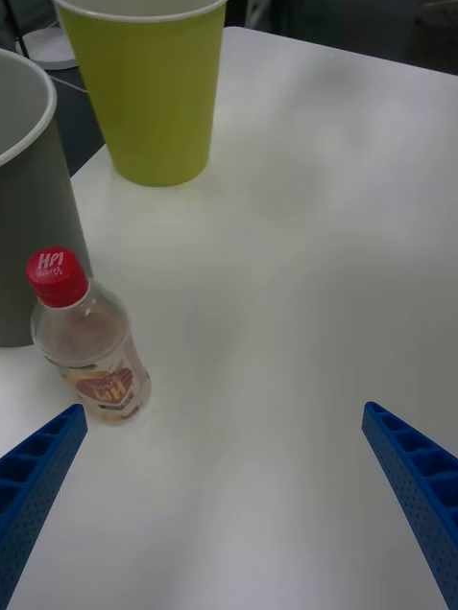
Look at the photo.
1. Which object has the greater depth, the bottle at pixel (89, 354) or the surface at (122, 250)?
surface at (122, 250)
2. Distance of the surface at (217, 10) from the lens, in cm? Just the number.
41.7
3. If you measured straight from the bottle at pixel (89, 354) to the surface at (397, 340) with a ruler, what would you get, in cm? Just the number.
34.9
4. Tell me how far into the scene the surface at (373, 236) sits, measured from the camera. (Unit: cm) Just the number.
54.0
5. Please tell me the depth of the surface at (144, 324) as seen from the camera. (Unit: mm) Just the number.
443
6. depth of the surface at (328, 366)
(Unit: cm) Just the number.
42.1
